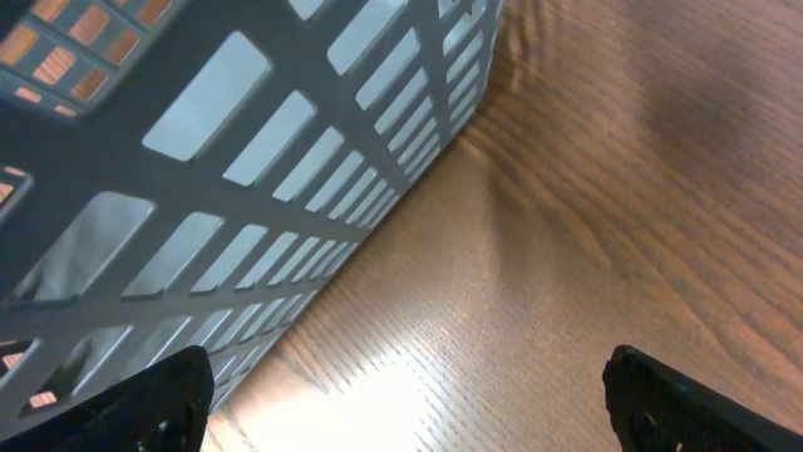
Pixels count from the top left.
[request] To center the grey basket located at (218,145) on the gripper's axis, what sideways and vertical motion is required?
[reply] It's 36mm to the left and 51mm up in the gripper's frame.
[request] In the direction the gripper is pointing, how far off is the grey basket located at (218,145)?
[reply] 9mm more.
